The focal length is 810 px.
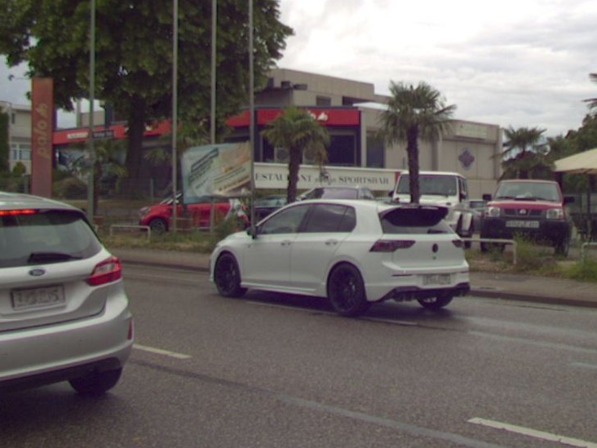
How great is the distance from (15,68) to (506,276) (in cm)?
2657

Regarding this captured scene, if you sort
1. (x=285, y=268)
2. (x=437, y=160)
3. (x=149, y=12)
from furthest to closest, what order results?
(x=437, y=160)
(x=149, y=12)
(x=285, y=268)

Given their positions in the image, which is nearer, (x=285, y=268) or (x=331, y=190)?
(x=285, y=268)

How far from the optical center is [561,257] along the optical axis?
52.1ft

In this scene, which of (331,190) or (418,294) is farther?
(331,190)

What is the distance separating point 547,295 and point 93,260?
8380 millimetres

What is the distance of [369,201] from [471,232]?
132cm

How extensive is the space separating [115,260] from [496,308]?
22.6ft

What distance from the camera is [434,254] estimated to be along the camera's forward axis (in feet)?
30.1

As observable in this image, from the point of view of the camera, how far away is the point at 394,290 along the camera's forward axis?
9427 millimetres

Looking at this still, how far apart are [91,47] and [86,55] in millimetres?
4604

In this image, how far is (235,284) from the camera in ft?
39.0

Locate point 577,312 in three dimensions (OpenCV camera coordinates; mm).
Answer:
(3715, 1152, 10682)

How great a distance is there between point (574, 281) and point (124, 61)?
20.2m

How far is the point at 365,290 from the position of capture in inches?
385

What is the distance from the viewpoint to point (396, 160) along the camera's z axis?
46.9 metres

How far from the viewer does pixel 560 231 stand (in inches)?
626

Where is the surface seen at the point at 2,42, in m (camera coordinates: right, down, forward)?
(-11.15, -6.72, 31.45)

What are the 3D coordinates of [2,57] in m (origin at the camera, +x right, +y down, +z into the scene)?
(-11.04, -6.09, 31.16)

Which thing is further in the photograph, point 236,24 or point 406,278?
point 236,24

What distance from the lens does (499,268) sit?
9771 mm

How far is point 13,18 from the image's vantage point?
3038 cm

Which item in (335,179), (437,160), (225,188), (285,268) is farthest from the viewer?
(437,160)
